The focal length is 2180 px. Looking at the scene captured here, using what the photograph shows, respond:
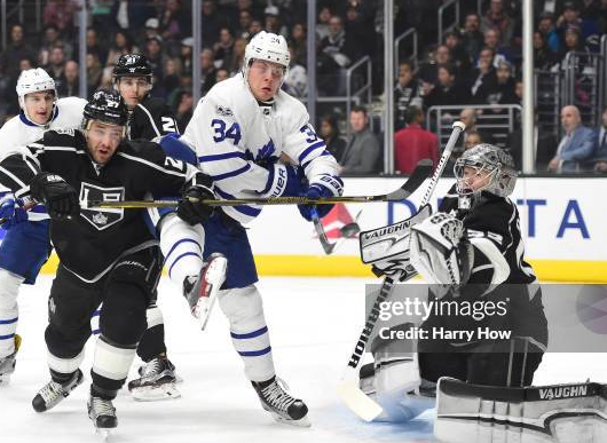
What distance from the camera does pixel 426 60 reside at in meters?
14.6

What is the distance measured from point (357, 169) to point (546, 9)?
2.40m

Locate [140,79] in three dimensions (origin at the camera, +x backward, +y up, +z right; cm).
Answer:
(-770, 50, -58)

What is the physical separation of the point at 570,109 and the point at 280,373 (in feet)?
18.2

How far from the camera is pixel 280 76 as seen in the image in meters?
6.56

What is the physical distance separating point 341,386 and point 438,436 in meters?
0.71

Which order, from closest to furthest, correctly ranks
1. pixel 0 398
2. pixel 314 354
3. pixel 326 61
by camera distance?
1. pixel 0 398
2. pixel 314 354
3. pixel 326 61

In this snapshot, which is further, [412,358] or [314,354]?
[314,354]

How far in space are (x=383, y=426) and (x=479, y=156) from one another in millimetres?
920

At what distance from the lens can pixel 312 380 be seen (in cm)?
768

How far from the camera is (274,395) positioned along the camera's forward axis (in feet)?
21.3

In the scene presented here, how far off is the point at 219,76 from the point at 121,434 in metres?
8.28

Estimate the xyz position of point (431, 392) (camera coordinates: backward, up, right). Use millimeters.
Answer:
(-6269, -492, 368)

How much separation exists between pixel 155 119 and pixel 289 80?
21.6 feet

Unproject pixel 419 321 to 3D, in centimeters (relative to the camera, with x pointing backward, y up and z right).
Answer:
(-689, -32, 37)

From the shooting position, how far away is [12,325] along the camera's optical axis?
7672 millimetres

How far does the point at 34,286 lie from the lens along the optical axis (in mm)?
12312

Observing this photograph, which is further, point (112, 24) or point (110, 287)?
point (112, 24)

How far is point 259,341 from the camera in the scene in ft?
21.3

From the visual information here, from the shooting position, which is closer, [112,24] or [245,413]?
[245,413]

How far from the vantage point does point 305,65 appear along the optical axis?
1413cm

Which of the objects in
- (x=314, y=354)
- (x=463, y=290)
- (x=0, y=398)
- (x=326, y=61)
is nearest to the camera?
(x=463, y=290)

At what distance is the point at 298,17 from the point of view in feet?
47.9
